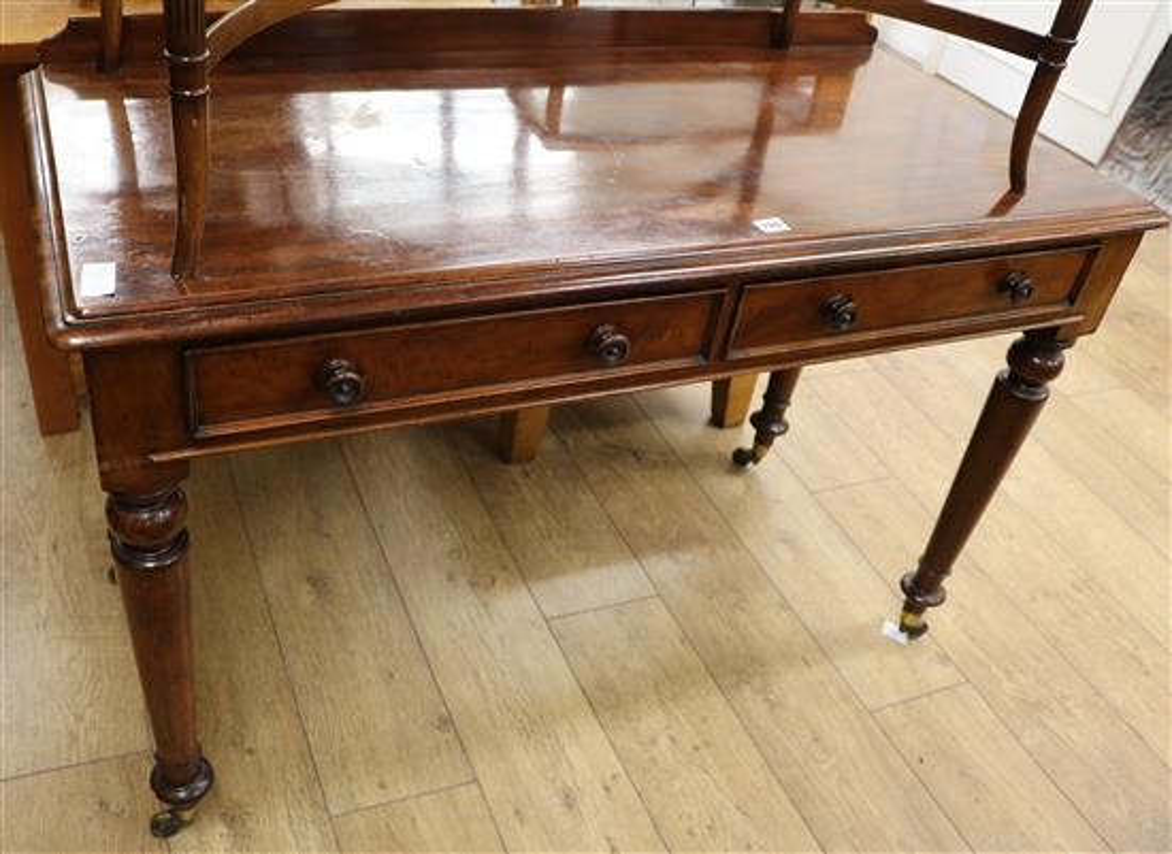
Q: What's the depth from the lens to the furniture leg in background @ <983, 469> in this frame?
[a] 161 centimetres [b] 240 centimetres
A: [b]
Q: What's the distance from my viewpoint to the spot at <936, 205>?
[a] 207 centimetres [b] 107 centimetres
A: [a]
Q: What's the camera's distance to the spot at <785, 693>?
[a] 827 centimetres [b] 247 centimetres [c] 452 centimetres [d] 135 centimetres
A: [b]
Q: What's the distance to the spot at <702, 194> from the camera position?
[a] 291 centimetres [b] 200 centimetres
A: [b]
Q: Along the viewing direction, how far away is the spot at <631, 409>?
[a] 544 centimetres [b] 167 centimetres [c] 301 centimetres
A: [c]
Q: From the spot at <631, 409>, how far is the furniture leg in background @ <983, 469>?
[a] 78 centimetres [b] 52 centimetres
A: [a]
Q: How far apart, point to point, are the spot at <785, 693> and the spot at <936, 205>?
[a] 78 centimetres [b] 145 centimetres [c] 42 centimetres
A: [a]
